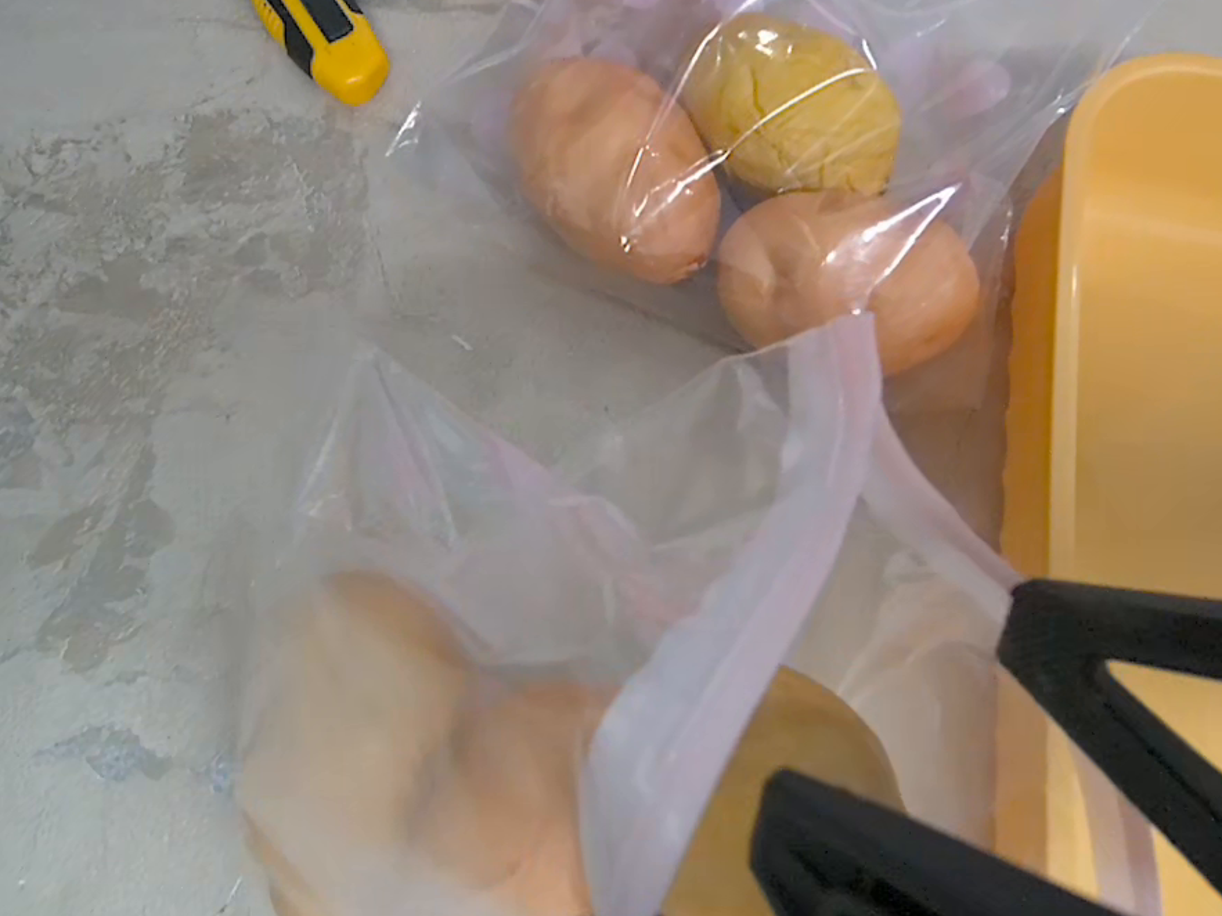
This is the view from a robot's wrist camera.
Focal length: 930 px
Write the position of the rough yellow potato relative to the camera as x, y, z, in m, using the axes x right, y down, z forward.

(0.064, -0.115, 0.328)

